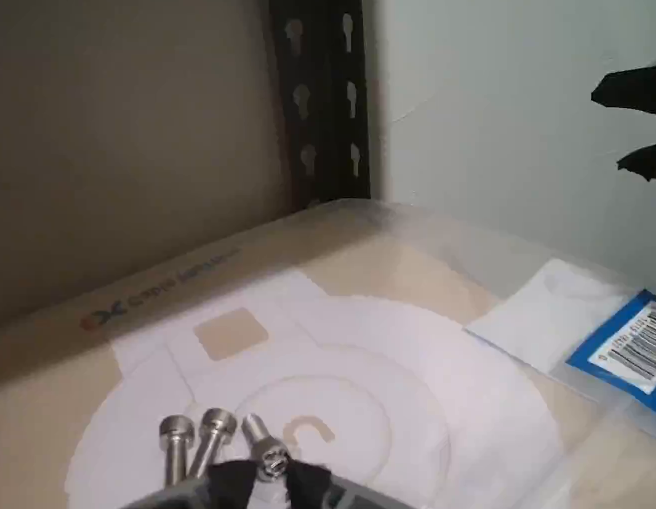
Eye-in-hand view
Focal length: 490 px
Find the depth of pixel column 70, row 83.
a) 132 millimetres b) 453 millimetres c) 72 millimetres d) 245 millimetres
d
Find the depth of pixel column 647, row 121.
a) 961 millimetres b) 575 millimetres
b
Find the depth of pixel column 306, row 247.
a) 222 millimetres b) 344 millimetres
a
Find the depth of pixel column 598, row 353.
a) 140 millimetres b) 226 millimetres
a
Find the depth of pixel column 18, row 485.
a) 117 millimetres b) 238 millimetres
a
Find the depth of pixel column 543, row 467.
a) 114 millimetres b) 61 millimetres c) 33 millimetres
a
